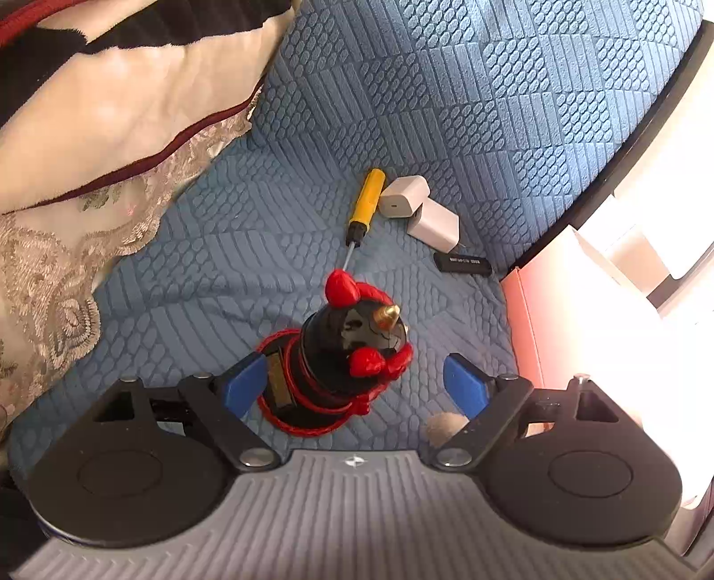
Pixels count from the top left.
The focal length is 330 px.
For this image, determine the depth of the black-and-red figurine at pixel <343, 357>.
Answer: 5.9 inches
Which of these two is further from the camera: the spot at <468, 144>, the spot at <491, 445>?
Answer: The spot at <468, 144>
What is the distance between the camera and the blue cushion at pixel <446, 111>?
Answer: 11.6 inches
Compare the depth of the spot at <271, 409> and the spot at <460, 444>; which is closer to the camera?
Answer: The spot at <460, 444>
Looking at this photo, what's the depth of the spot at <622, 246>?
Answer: 25.1 inches
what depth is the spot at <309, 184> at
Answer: 13.3 inches
